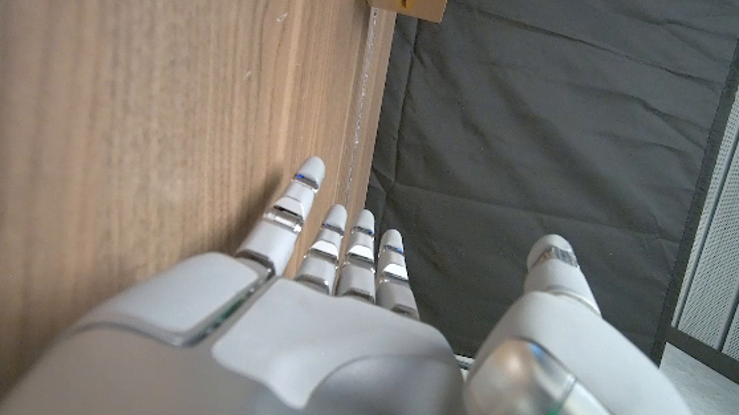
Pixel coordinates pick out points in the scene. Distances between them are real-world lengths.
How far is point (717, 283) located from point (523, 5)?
4.930ft

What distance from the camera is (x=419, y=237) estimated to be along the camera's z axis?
2.350 ft

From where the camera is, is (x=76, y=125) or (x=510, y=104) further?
(x=510, y=104)

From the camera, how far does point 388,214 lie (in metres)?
0.716

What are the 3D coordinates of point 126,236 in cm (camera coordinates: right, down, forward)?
(-7.2, 0.8, 9.4)

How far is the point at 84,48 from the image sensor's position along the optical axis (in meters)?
0.076

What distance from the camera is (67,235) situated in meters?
0.078

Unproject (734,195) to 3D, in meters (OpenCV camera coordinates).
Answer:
(1.644, -0.051, 1.198)

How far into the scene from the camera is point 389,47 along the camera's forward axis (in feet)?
2.103

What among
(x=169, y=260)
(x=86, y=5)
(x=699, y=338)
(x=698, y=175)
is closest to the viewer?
(x=86, y=5)

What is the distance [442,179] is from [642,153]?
19.67 inches

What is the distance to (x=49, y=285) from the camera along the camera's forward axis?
7.6 cm

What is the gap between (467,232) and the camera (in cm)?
70.7

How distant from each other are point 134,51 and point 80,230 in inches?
1.81

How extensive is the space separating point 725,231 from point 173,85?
6.572 ft

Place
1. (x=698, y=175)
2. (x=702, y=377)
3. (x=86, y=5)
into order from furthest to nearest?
(x=702, y=377), (x=698, y=175), (x=86, y=5)

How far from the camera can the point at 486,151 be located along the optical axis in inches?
27.22

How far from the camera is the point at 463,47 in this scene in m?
0.680

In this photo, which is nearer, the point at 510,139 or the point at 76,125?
the point at 76,125

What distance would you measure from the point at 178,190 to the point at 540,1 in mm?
843

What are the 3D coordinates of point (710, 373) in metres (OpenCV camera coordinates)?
(1.424, 0.640, 1.080)

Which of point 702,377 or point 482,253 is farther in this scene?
point 702,377

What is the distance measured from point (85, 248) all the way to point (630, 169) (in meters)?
0.940
